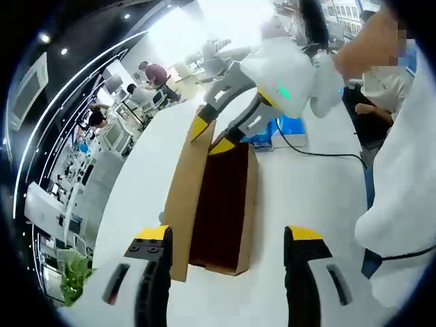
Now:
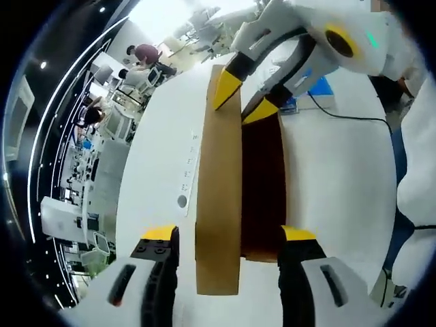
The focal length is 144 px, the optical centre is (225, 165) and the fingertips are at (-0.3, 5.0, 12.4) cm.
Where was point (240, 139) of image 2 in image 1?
[203, 168]
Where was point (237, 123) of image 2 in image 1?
[204, 154]
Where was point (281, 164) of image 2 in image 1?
[242, 193]
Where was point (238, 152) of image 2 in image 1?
[199, 179]
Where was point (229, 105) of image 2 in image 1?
[202, 140]
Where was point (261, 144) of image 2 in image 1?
[231, 174]
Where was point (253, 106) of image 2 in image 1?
[216, 142]
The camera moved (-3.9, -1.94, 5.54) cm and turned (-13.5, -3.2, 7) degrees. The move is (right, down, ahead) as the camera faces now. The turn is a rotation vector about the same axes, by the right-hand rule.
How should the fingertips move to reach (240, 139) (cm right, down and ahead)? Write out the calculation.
Same point in image 1: (203, 168)
Lens distortion: small
Without the rotation = (203, 168) rotated by (13.5, 3.2, -7) degrees = (209, 136)
Disparity in x = 209 - 240 = -31 px
Pixels from centre = 209 - 225 = -16 px
Depth = (focal length * move right - pixels from centre * move ahead) / disparity = (144 * (-3.9) - (-16) * 5.54) / (-31) = (-561.6 - (-88.64)) / (-31) = -472.96 / (-31) = 15.3 cm
Right of the camera = (x - centre x) * depth / focal length = (240 - 225) * 15.3 / 144 = 1.6 cm
Down from the camera = (y - centre y) * depth / focal length = (139 - 165) * 15.3 / 144 = -2.8 cm
From the fingertips = (right, down, depth) - fingertips = (1.6, -2.8, 15.3) - (-0.3, 5.0, 12.4) = (1.9, -7.8, 2.9) cm
Between the fingers? no
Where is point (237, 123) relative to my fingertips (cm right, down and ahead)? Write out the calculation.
Same point in image 1: (204, 154)
Lens distortion: small
Without the rotation = (204, 154) rotated by (13.5, 3.2, -7) degrees = (208, 121)
Disparity in x = 208 - 237 = -29 px
Pixels from centre = 208 - 225 = -17 px
Depth = (focal length * move right - pixels from centre * move ahead) / disparity = (144 * (-3.9) - (-17) * 5.54) / (-29) = (-561.6 - (-94.18)) / (-29) = -467.42 / (-29) = 16.1 cm
Right of the camera = (x - centre x) * depth / focal length = (237 - 225) * 16.1 / 144 = 1.3 cm
Down from the camera = (y - centre y) * depth / focal length = (123 - 165) * 16.1 / 144 = -4.7 cm
From the fingertips = (right, down, depth) - fingertips = (1.3, -4.7, 16.1) - (-0.3, 5.0, 12.4) = (1.6, -9.7, 3.7) cm
Between the fingers? no
